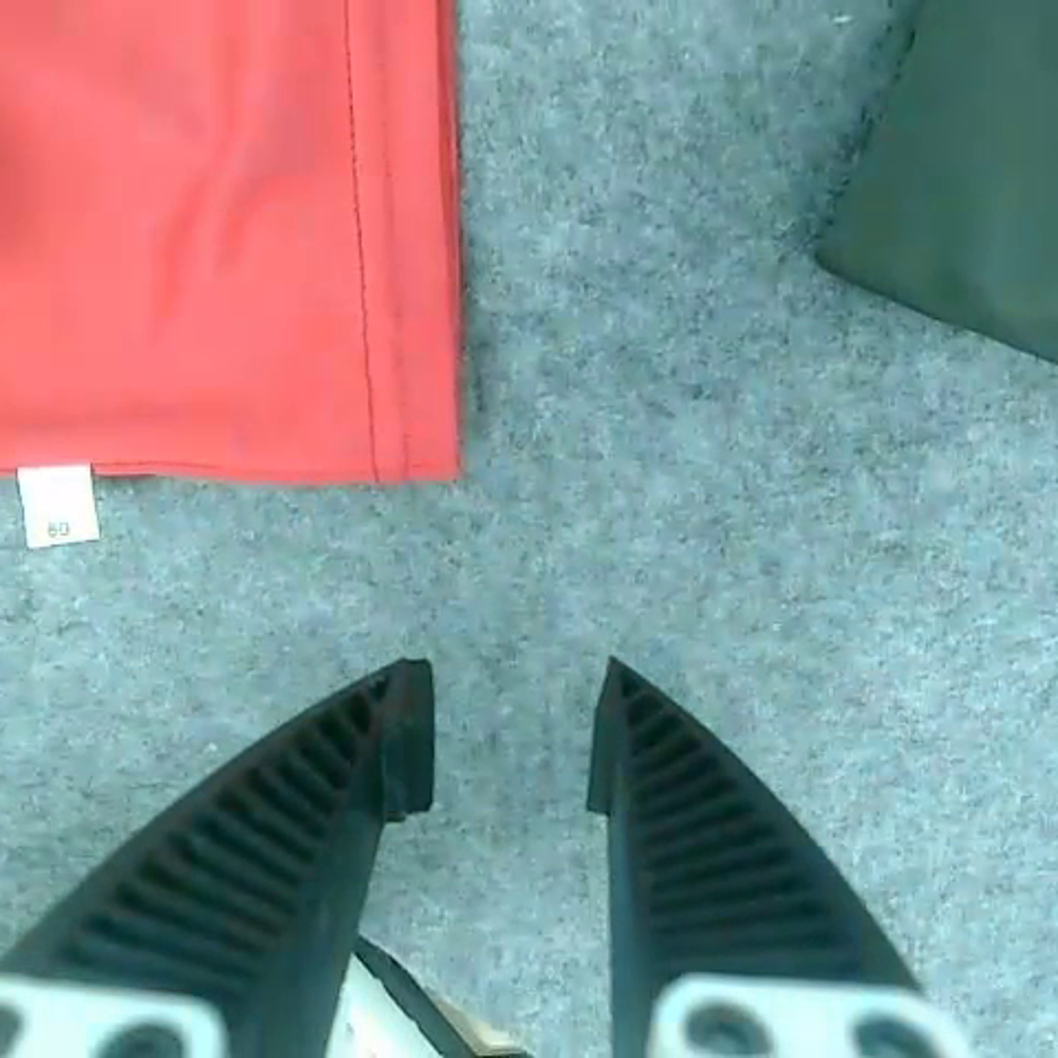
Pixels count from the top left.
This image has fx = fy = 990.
Q: Can you estimate how wide the small white tag actually is (centimeters)?
A: 1.6 centimetres
